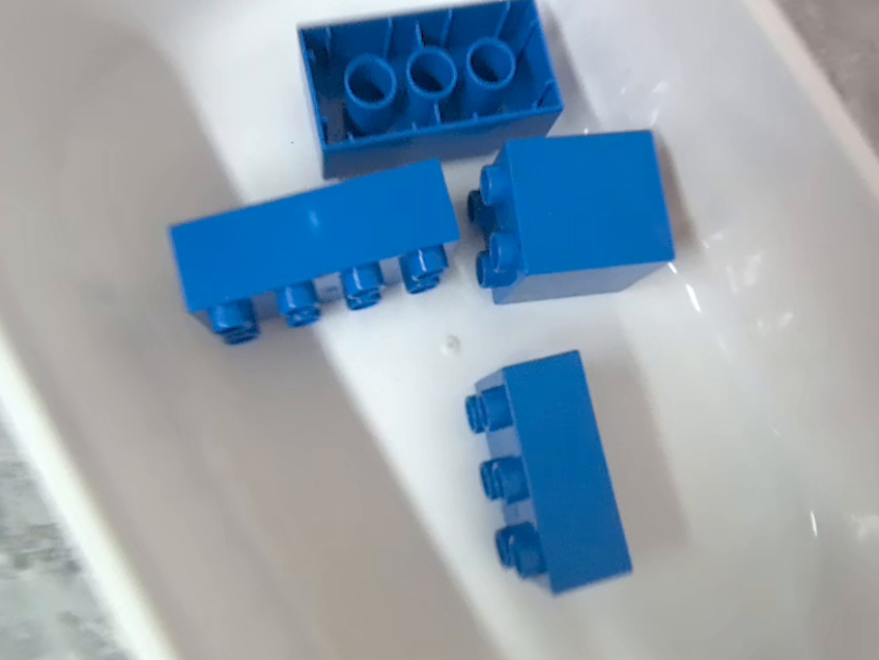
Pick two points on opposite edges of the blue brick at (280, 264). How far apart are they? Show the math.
True size: about 6.3 cm
Edge pixels: (182, 290), (456, 219)
Size in pixels = sqrt((456 - 182)^2 + (290 - 219)^2) = 283 px
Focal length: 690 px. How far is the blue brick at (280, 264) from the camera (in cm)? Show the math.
Depth = focal length * true size / size in pixels = 690 * 6.3 / 283 = 15.4 cm
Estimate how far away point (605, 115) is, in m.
0.195
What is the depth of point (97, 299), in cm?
17.5
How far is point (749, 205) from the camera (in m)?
0.170
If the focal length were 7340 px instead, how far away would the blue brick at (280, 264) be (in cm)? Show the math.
Depth = focal length * true size / size in pixels = 7340 * 6.3 / 283 = 163.4 cm
